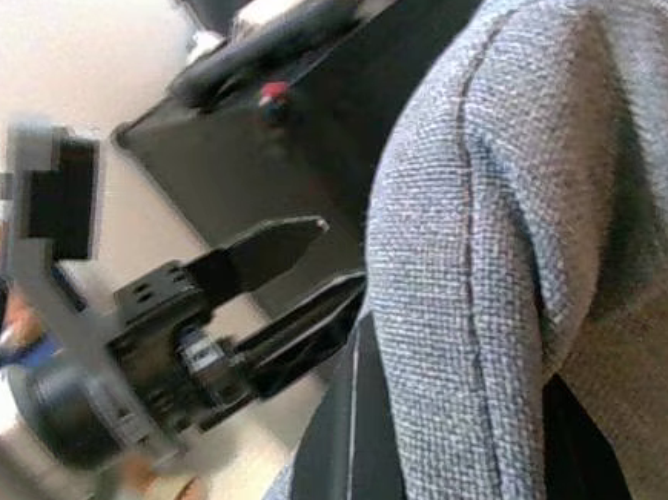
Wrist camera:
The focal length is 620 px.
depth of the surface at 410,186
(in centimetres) 7.2 cm
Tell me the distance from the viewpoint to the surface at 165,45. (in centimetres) 90.9 cm
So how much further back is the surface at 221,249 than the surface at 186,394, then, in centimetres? 3.6 cm
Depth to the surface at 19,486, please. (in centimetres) 22.4 cm
